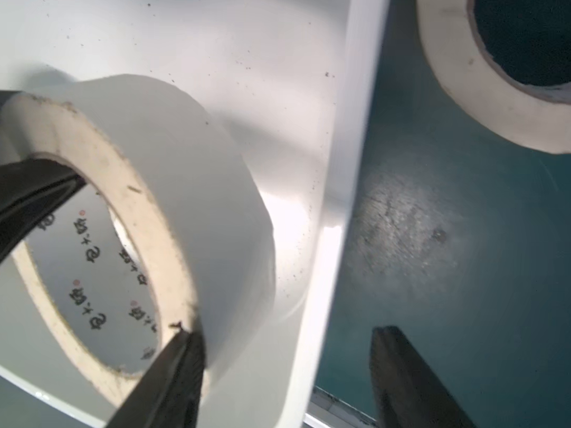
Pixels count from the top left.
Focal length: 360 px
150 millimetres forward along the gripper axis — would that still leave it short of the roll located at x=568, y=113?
No.
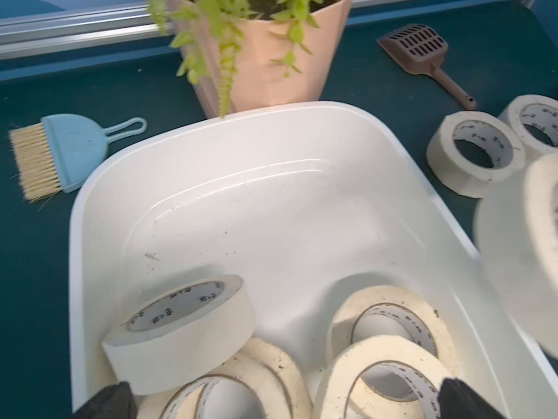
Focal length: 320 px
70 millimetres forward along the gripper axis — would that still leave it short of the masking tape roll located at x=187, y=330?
Yes.
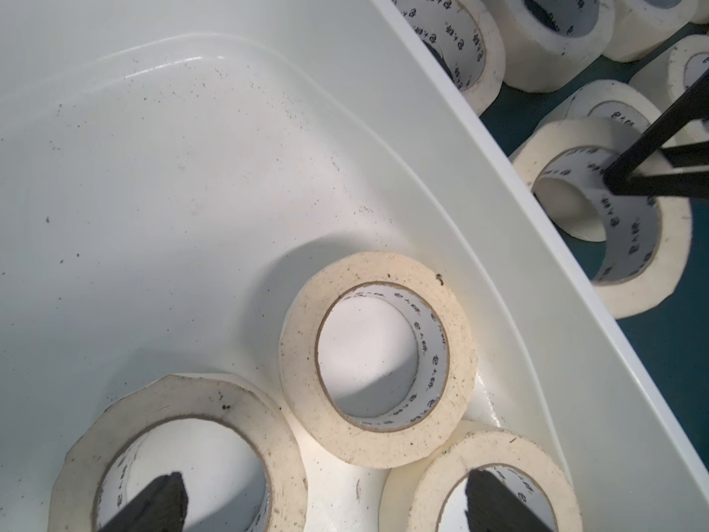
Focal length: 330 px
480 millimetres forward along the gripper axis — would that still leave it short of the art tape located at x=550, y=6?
No.
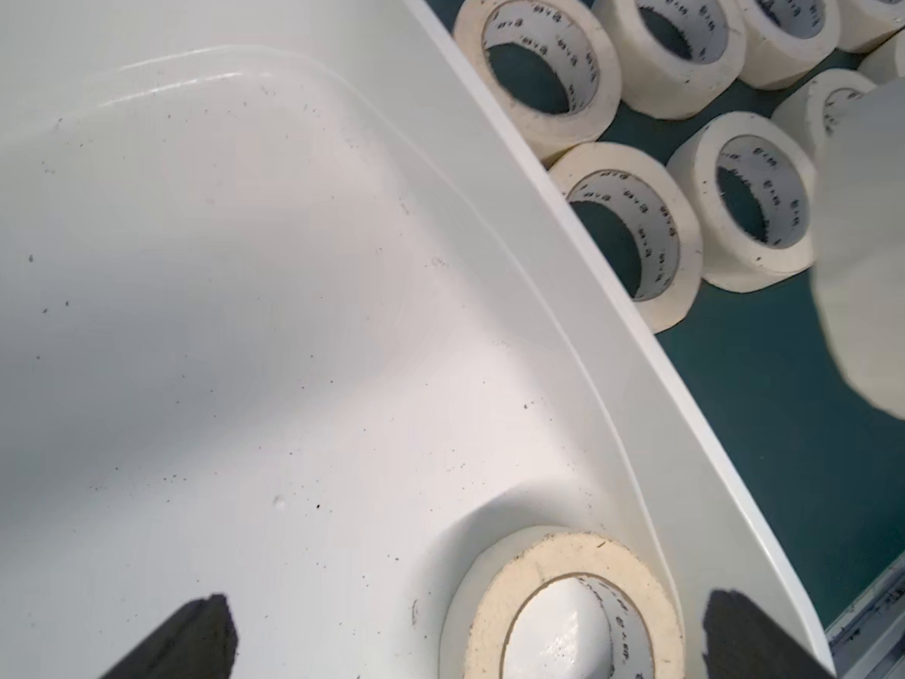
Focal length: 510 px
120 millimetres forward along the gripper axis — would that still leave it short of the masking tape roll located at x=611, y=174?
Yes.
